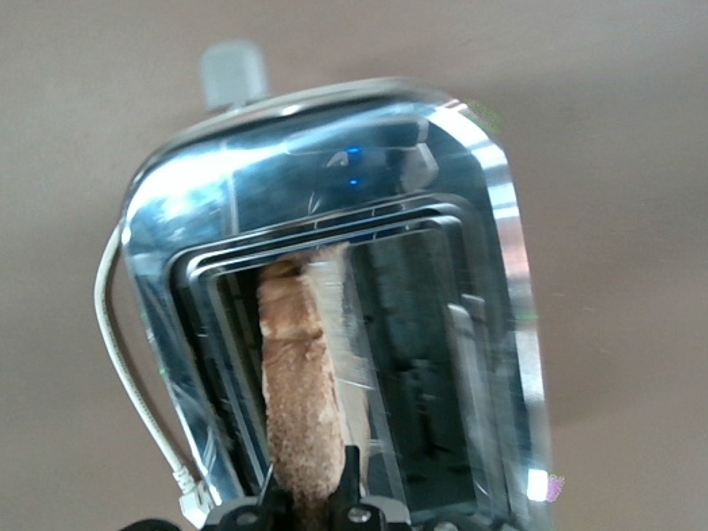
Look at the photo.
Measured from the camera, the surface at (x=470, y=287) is 0.20 m away.
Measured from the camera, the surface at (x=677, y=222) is 0.38 m away.
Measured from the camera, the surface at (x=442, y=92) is 0.35 m away.
